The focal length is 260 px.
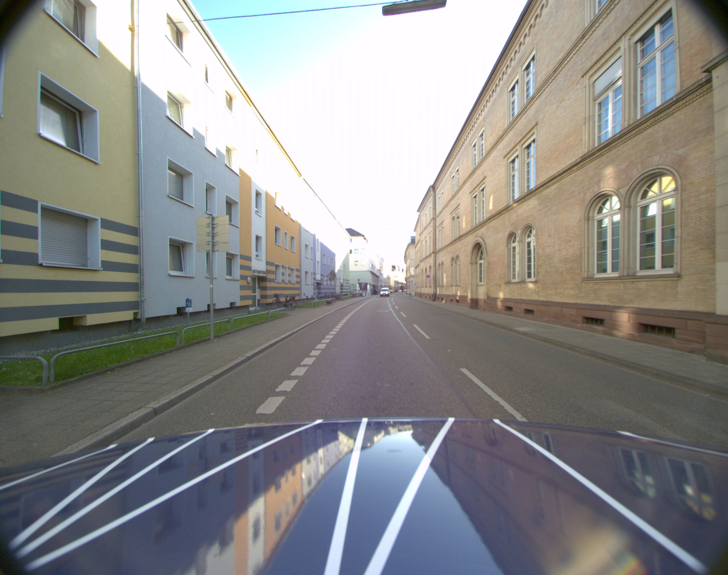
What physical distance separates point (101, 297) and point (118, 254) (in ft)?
4.18

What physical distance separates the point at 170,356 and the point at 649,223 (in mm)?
12712

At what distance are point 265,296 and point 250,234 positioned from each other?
424 centimetres

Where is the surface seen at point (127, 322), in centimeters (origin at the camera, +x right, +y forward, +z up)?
(-694, 745, -92)

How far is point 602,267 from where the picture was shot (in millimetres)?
8347

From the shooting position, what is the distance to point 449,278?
83.2 feet

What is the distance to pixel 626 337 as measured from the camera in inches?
283

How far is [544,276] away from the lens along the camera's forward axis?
1091 cm

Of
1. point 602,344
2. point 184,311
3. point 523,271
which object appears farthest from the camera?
point 523,271

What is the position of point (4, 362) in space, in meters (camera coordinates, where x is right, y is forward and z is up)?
(-7.08, 5.01, -1.42)

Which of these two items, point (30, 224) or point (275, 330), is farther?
point (275, 330)

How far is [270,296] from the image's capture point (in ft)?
56.7

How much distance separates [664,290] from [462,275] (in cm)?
1532

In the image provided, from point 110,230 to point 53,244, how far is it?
4.11 feet

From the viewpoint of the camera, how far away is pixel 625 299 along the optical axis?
7.30 meters

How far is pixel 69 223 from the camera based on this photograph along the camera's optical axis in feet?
20.6

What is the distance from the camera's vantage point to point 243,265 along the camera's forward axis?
45.7ft

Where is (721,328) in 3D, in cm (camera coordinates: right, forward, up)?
(682, 489, -73)

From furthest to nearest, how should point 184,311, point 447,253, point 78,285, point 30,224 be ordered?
1. point 447,253
2. point 184,311
3. point 78,285
4. point 30,224

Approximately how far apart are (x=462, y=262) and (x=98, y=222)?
21.2 metres

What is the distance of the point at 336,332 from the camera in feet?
32.1

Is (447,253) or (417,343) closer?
(417,343)

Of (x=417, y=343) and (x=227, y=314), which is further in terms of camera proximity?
(x=227, y=314)
